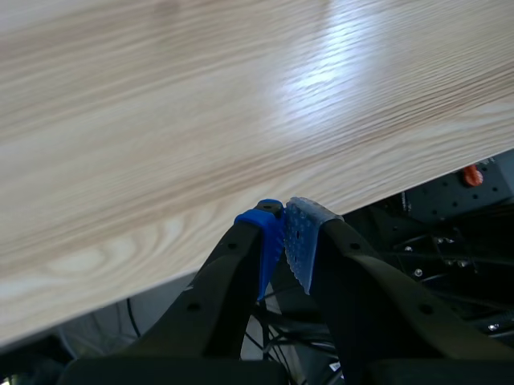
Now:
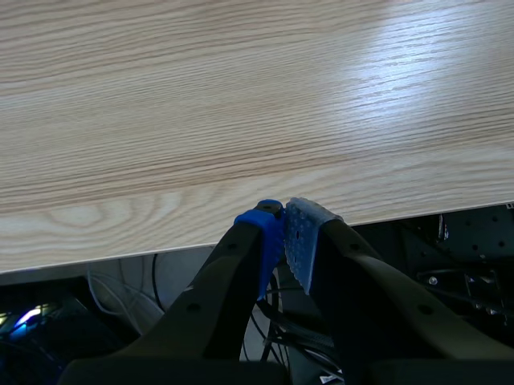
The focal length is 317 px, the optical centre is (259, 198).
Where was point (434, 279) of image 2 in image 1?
[409, 248]
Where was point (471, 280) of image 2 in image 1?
[440, 241]
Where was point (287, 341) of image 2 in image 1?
[292, 339]
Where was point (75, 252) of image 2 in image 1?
[85, 300]
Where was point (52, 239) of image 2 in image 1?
[56, 293]
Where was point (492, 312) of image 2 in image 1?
[463, 264]
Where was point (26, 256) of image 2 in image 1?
[30, 318]
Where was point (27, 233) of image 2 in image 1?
[26, 294]
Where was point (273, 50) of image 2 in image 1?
[240, 68]
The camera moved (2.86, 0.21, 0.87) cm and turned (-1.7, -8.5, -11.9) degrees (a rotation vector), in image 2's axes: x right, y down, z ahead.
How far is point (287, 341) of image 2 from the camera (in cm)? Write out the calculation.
Same point in image 1: (292, 339)
Lens distortion: small
Without the rotation = (292, 339) rotated by (1.7, 8.5, 11.9) degrees = (310, 339)
Shift in x = 310 - 287 = 23 px
Pixels from centre = 310 - 259 = 51 px
Depth = (focal length * move right - pixels from centre * move ahead) / shift = (317 * 2.86 - 51 * 0.87) / 23 = (906.62 - 44.37) / 23 = 862.25 / 23 = 37.5 cm
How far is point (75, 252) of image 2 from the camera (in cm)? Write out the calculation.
Same point in image 1: (85, 300)
Lens distortion: small
Without the rotation = (85, 300) rotated by (1.7, 8.5, 11.9) degrees = (128, 253)
Shift in x = 128 - 75 = 53 px
Pixels from centre = 128 - 259 = -131 px
Depth = (focal length * move right - pixels from centre * move ahead) / shift = (317 * 2.86 - (-131) * 0.87) / 53 = (906.62 - (-113.97)) / 53 = 1020.59 / 53 = 19.3 cm
